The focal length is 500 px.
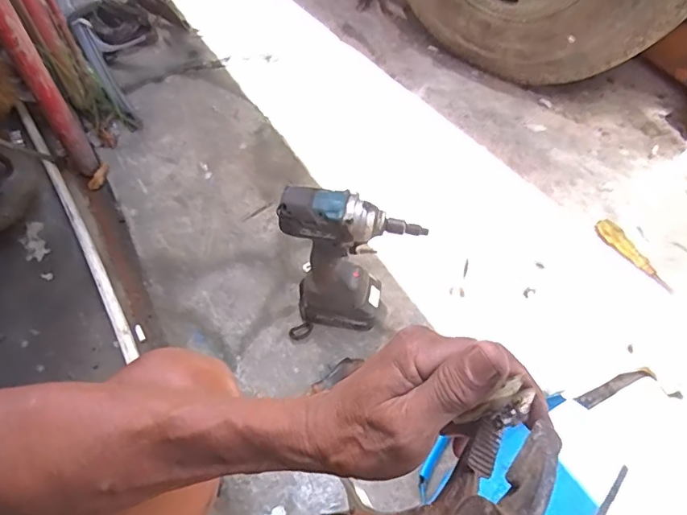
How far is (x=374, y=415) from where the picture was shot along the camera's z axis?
0.819 ft

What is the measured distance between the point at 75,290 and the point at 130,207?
181 millimetres

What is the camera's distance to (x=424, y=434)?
241 millimetres

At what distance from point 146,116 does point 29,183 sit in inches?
10.83

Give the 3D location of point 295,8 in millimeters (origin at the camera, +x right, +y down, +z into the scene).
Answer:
(-121, -634, 1265)

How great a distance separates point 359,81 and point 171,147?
44.2 centimetres

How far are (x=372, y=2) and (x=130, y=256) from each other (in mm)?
922

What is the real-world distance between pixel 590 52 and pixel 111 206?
91.7 centimetres

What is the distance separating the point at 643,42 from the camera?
33.23 inches

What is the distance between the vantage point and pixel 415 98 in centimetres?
108.3

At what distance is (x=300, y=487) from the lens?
24.86 inches

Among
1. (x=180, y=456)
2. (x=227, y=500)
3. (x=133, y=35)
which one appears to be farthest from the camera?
(x=133, y=35)

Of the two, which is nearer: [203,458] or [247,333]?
[203,458]

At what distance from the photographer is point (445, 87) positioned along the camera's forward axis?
1.100 meters

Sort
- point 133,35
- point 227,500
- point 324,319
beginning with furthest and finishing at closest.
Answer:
1. point 133,35
2. point 324,319
3. point 227,500

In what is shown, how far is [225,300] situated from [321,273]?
195mm

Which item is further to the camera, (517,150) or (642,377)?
(517,150)

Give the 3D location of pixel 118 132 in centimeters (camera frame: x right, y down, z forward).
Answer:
(-46.9, -26.1, 103.9)

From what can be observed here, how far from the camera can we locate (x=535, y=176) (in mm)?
934

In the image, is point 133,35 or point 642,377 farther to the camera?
point 133,35

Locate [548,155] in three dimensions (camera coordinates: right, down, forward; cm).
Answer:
(39.7, -19.7, 96.2)

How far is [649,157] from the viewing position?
37.57 inches

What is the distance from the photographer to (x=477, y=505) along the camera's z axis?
22.3cm
